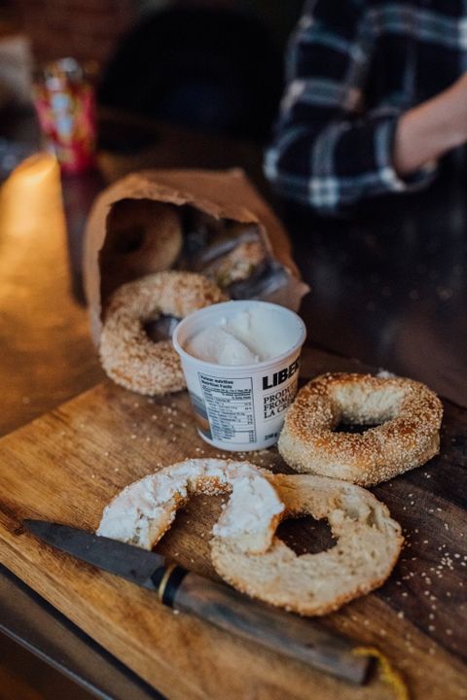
open gripper how much for the sesame seed bagel near (322, 568)?
A) 4.0 cm B) 10.7 cm C) 17.5 cm D) 6.5 cm
B
open gripper how much for the plastic tub of cream cheese near (240, 370)?
A) 6.4 cm B) 10.4 cm
B
The knife near (209, 602) length?
A) 21.7 cm B) 35.9 cm
A
I'd like the distance from the camera to the sesame seed bagel near (322, 568).
A) 68.4 cm B) 44.2 cm
A
